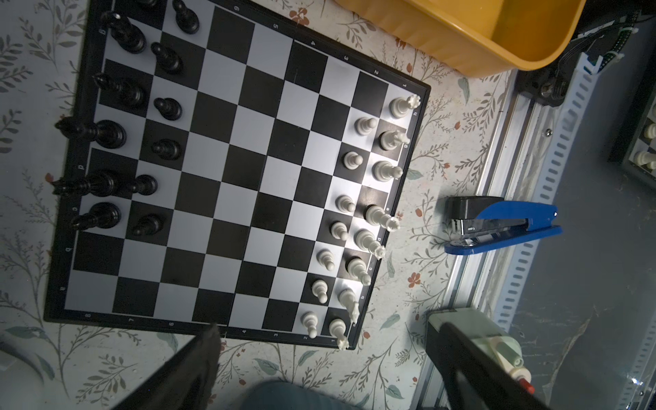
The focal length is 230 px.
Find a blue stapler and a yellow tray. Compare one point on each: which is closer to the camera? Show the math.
Blue stapler: at (493, 222), depth ≈ 27.1 cm
Yellow tray: at (459, 30), depth ≈ 18.2 cm
Comparison: 18.2 < 27.1
Answer: yellow tray
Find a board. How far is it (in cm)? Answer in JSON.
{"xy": [274, 90], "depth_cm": 20.2}
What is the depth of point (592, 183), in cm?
33.2
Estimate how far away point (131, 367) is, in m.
0.226
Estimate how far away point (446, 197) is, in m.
0.280
